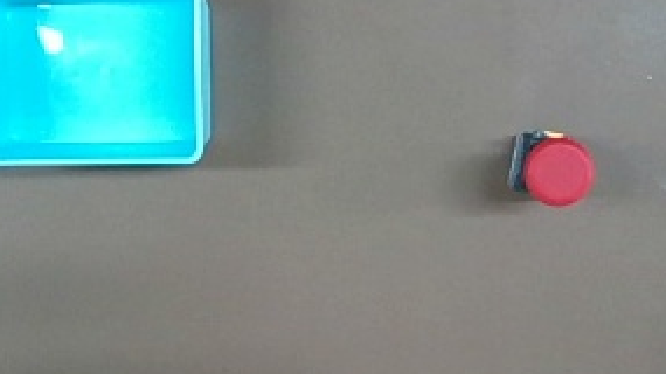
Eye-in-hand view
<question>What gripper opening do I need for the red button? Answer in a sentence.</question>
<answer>The red button is approximately 3.7cm in width.</answer>
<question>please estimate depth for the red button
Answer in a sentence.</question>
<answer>From the look of it, the red button is 50.6cm from the camera.</answer>
